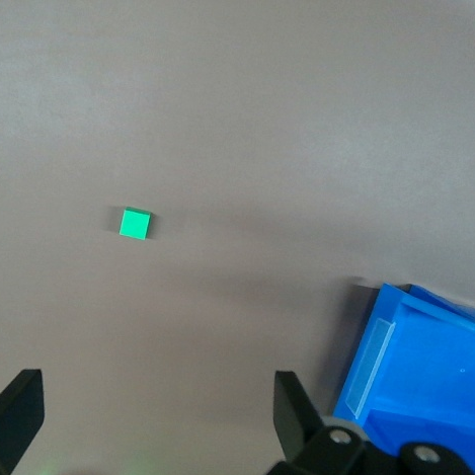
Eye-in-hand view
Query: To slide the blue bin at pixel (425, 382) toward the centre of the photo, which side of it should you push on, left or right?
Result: Right.
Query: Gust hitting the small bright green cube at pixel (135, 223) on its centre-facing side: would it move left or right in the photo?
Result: Left.
